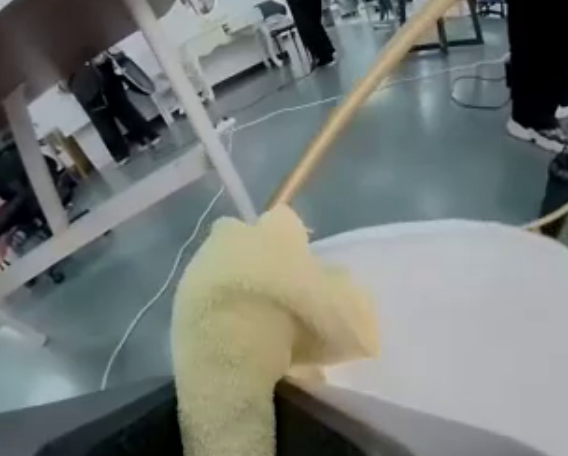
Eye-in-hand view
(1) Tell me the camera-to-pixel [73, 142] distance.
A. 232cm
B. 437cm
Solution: A. 232cm
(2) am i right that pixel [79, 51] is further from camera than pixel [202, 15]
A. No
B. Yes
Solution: A. No
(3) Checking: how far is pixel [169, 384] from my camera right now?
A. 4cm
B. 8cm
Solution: B. 8cm
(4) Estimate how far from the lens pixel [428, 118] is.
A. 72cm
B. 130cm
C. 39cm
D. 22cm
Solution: B. 130cm
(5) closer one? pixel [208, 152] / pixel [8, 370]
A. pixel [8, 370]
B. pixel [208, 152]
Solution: B. pixel [208, 152]
